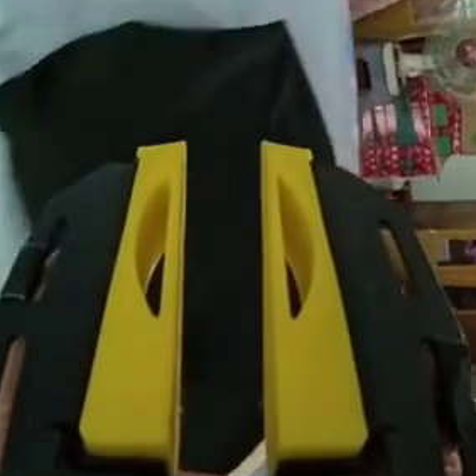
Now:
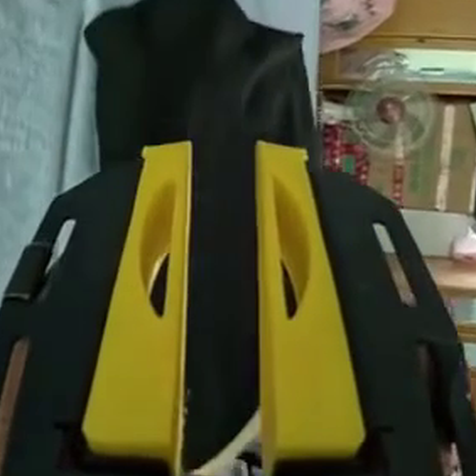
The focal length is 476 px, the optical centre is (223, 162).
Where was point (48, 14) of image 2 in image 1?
out of view
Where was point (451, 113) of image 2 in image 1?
out of view
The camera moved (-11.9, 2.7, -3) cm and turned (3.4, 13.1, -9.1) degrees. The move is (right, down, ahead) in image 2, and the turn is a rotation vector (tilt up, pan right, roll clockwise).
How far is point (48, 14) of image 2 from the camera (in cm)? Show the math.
In image 1: out of view, so can't triangulate
Estimated depth ≈ 23.8 cm
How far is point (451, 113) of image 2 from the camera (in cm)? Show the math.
In image 1: out of view, so can't triangulate
Estimated depth ≈ 261.8 cm
